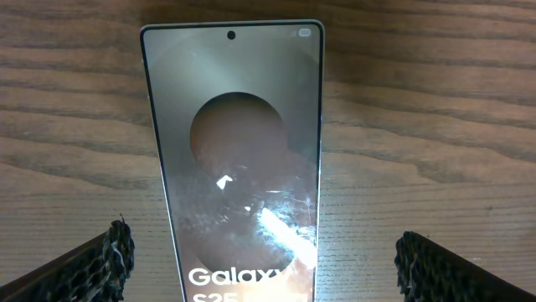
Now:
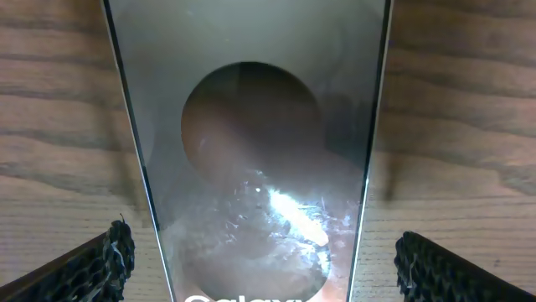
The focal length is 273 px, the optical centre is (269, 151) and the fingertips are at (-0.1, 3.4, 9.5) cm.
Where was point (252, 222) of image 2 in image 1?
[240, 205]
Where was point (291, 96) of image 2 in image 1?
[264, 114]
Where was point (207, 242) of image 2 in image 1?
[206, 221]
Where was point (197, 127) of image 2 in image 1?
[201, 137]
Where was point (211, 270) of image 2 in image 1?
[210, 245]
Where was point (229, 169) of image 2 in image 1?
[223, 166]
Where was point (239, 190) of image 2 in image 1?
[230, 182]
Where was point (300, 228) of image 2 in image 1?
[274, 209]
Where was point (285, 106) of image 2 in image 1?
[260, 121]
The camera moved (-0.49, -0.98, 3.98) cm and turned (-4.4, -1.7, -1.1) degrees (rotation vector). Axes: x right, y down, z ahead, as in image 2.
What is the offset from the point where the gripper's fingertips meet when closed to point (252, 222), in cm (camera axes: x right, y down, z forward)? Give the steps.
Match in image 1: (240, 205)
Lens distortion: small
With the camera's turn undone = (240, 205) rotated by (4.4, 1.7, 1.1) degrees = (248, 183)
Parallax in y = 183 - 222 = -39 px
Pixels from centre = 183 - 151 = 32 px
Depth = (focal length · move down - pixels from centre · move ahead) / parallax = (273 · (-0.98) - 32 · 3.98) / (-39) = (-267.54 - 127.36) / (-39) = -394.9 / (-39) = 10.1 cm
Right of the camera = (x - centre x) · depth / focal length = (252 - 269) · 10.1 / 273 = -0.6 cm
Down from the camera = (y - centre y) · depth / focal length = (222 - 151) · 10.1 / 273 = 2.6 cm
Offset = (right, down, depth) - fingertips = (-0.6, 2.6, 10.1) - (-0.1, 3.4, 9.5) = (-0.5, -0.8, 0.6) cm
Would the fingertips close on that exact spot? maybe
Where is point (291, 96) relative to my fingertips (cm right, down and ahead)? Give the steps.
Match in image 1: (264, 114)
Lens distortion: small
With the camera's turn undone = (264, 114) rotated by (4.4, 1.7, 1.1) degrees = (273, 92)
Parallax in x = 273 - 291 = -18 px
Pixels from centre = 273 - 269 = 4 px
Depth = (focal length · move right - pixels from centre · move ahead) / parallax = (273 · (-0.49) - 4 · 3.98) / (-18) = (-133.77 - 15.92) / (-18) = -149.69 / (-18) = 8.3 cm
Right of the camera = (x - centre x) · depth / focal length = (291 - 269) · 8.3 / 273 = 0.7 cm
Down from the camera = (y - centre y) · depth / focal length = (96 - 151) · 8.3 / 273 = -1.7 cm
Offset = (right, down, depth) - fingertips = (0.7, -1.7, 8.3) - (-0.1, 3.4, 9.5) = (0.8, -5.1, -1.2) cm
Would the fingertips close on that exact spot? no
